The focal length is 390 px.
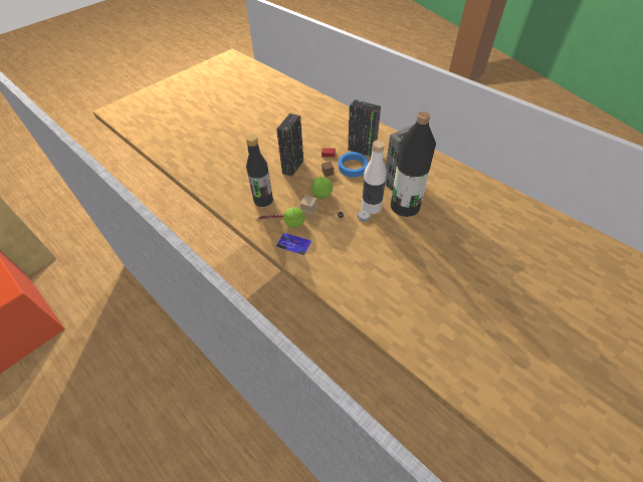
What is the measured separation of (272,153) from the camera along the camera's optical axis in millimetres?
1354

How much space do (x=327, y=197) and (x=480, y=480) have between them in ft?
3.86

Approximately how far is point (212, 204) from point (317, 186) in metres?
0.33

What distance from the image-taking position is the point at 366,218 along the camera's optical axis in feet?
3.73

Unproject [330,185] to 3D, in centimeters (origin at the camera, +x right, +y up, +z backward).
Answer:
(2.5, 16.6, -117.4)

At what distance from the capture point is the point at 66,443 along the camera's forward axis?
1.54 m

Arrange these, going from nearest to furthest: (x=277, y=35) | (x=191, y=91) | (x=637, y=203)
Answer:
(x=637, y=203), (x=191, y=91), (x=277, y=35)

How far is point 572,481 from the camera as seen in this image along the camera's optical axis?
2.404 ft

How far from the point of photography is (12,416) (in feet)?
5.29

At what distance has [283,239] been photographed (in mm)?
1111

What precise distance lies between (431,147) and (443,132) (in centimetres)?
51.4

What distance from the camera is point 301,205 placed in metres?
1.15

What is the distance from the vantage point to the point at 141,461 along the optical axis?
59.04 inches

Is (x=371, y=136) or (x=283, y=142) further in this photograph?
(x=371, y=136)

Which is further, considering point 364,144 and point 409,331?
point 364,144

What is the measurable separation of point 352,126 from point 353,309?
0.62 metres

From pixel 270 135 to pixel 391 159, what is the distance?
49.1 cm

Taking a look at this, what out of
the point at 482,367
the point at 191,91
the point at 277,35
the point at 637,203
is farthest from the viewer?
the point at 277,35

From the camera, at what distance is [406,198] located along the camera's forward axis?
1.10 m

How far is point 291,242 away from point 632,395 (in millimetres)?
848

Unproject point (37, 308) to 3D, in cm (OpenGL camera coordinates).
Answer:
(-121.4, -29.0, -168.7)

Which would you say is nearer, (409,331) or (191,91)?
(409,331)

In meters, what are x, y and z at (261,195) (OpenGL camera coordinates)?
(-0.175, 0.134, -1.156)
